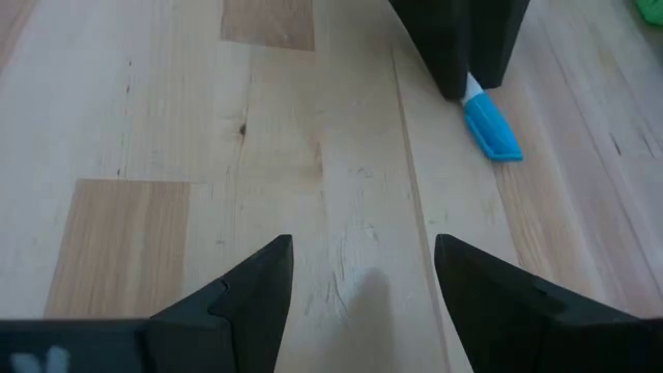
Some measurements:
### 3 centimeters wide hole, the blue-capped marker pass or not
yep

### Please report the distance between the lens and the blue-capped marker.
roughly 16.7 centimeters

